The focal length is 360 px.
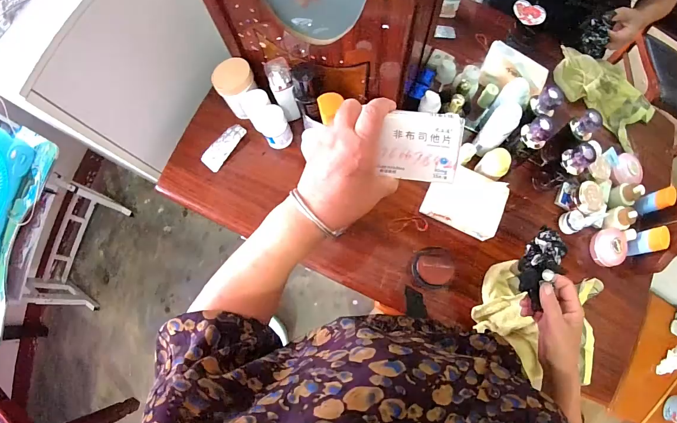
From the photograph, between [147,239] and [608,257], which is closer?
[608,257]

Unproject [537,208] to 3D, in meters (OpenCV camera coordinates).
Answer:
(0.396, -0.016, 0.651)

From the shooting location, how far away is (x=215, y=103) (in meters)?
0.737

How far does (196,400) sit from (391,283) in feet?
1.491

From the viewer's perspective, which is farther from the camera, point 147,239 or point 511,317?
point 147,239

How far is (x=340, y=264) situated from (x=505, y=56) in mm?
529

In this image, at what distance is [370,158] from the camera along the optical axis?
331 mm

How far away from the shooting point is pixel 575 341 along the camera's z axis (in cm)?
36.4

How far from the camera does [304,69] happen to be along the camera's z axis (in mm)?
552

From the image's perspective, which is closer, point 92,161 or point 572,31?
point 572,31

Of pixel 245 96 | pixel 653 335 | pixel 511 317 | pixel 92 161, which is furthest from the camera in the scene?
pixel 92 161

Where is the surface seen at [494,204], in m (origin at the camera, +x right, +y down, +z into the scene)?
(0.266, -0.017, 0.587)

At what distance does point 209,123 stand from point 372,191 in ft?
1.727

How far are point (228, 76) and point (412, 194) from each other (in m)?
0.407

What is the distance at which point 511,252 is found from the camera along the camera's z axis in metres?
0.633

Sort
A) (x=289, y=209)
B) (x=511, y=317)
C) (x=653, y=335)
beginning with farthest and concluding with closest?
1. (x=653, y=335)
2. (x=511, y=317)
3. (x=289, y=209)

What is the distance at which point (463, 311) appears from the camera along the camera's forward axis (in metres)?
0.626

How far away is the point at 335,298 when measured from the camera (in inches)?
53.34

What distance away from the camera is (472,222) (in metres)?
0.602

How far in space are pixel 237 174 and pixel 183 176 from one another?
12.0cm

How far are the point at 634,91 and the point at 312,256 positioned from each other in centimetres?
88.6

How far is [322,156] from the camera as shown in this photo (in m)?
0.343

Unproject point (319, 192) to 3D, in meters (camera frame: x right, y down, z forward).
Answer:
(-0.018, -0.018, 0.335)
